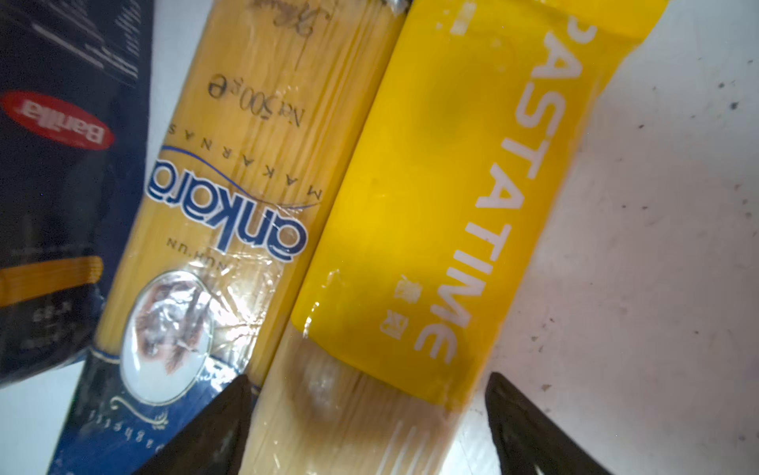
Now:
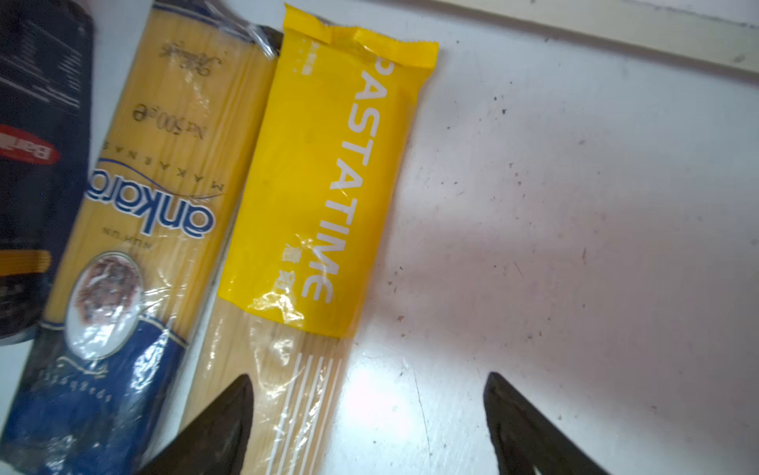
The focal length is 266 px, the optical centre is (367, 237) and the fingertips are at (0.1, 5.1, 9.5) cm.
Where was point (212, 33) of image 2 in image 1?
out of view
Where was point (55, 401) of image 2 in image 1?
[107, 451]
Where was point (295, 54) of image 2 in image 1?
[441, 3]
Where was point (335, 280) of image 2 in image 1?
[461, 334]
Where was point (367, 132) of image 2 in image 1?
[542, 129]
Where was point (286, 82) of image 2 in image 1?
[422, 45]
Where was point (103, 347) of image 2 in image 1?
[164, 391]
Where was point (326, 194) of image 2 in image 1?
[468, 214]
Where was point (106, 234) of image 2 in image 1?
[171, 248]
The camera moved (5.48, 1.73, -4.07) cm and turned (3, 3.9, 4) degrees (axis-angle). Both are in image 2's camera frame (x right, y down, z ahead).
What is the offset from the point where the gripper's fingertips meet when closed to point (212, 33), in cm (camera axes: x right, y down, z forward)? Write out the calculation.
In image 1: out of view, so can't triangulate
Depth by eye ≈ 15.5 cm
Right of the camera ≈ -9.0 cm
Down from the camera ≈ -11.1 cm
Offset = (right, down, depth) − fingertips = (-9.0, -11.1, 15.5) − (0.1, 5.1, 9.5) = (-9.1, -16.2, 6.0) cm
If I closed now, would that point be between the fingertips? no
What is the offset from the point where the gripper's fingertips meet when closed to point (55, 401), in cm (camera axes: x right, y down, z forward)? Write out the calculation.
In image 1: (107, 451)
Lens distortion: small
Without the rotation = (107, 451) rotated by (-3, -3.9, -4) degrees = (73, 513)
Shift in y = 513 − 401 = 112 px
Pixels from centre = 513 − 237 = 276 px
Depth = (focal length × move down − pixels from centre × move ahead) / shift = (266 × 1.73 − 276 × (-4.07)) / 112 = (460.18 − (-1123.32)) / 112 = 1583.5 / 112 = 14.1 cm
Right of the camera ≈ -16.6 cm
Down from the camera ≈ 8.2 cm
Offset = (right, down, depth) − fingertips = (-16.6, 8.2, 14.1) − (0.1, 5.1, 9.5) = (-16.7, 3.1, 4.6) cm
If I closed now, would that point be between the fingertips? no
